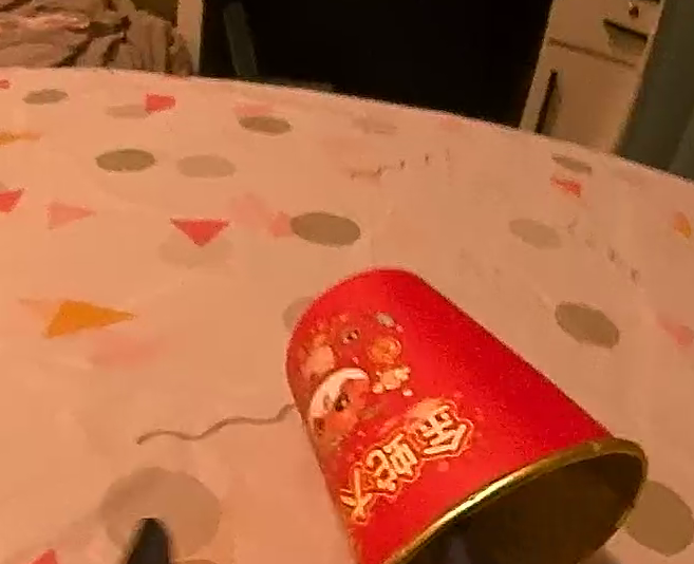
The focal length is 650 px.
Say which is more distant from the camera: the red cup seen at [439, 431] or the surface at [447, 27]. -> the surface at [447, 27]
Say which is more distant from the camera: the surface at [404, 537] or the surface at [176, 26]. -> the surface at [176, 26]
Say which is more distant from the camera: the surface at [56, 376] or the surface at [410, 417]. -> the surface at [56, 376]
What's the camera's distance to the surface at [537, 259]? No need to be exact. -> about 304mm
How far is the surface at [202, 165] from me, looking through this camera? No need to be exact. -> about 329mm
